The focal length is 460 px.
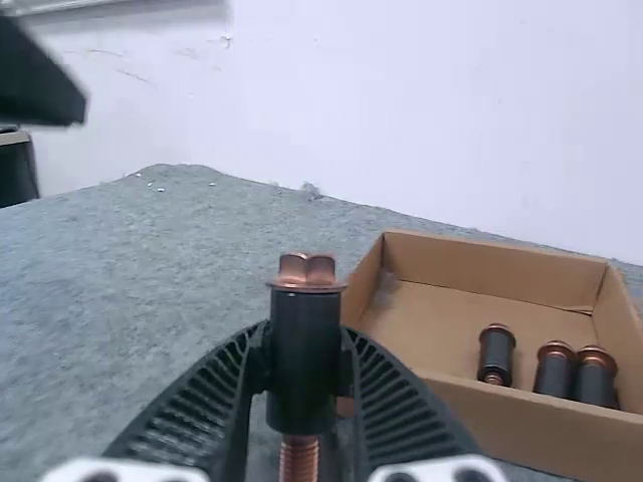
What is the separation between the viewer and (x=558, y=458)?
19.7 cm

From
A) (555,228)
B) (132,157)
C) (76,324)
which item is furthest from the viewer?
(132,157)

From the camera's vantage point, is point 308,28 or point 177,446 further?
point 308,28

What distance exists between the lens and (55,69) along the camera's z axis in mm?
120

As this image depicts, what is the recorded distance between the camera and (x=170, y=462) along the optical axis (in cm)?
7.6

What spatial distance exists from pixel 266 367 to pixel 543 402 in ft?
0.446

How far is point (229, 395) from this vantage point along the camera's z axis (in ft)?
0.309

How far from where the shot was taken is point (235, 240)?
16.80 inches

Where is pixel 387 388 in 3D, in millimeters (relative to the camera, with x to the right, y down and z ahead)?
(15, 31, 94)

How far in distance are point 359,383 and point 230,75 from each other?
0.537 metres

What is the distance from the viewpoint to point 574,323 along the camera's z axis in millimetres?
309

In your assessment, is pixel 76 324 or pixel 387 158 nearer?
pixel 76 324

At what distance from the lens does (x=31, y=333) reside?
308 mm

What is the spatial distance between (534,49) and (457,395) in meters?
0.318

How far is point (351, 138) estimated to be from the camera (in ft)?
1.685

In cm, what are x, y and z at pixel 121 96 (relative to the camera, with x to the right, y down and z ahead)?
(-29.4, -21.1, 68.8)

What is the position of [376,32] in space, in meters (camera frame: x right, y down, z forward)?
(0.059, -0.203, 0.454)

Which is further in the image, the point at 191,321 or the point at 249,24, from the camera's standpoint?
the point at 249,24

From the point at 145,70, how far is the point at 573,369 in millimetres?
626

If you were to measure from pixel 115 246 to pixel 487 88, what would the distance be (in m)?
0.375

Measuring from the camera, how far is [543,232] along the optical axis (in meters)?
0.441

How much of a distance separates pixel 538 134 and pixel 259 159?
1.080 ft

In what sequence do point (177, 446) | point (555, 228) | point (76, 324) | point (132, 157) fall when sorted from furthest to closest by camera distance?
point (132, 157)
point (555, 228)
point (76, 324)
point (177, 446)
